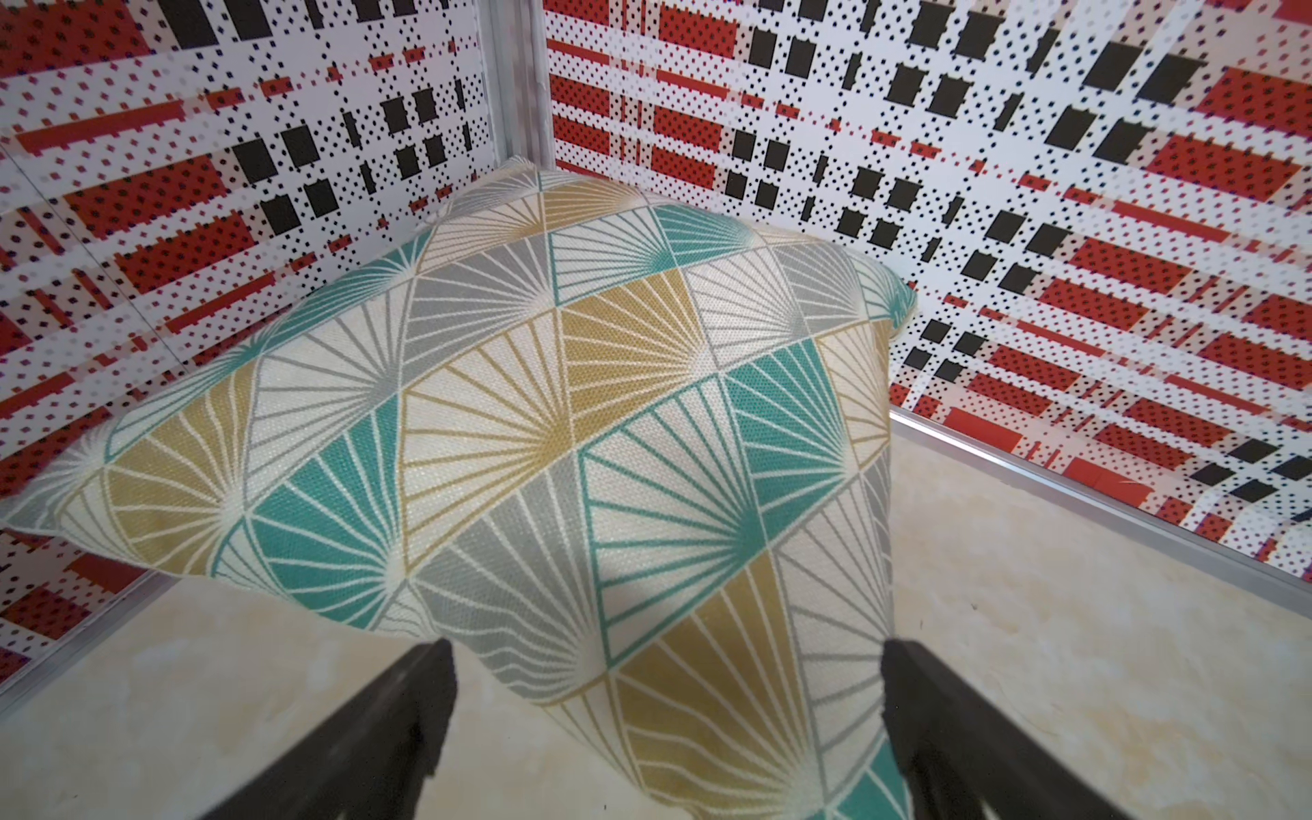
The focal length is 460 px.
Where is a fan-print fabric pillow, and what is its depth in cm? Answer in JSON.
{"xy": [544, 448], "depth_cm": 18.0}
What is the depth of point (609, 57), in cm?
41.4
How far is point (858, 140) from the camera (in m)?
0.369
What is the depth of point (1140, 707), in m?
0.305
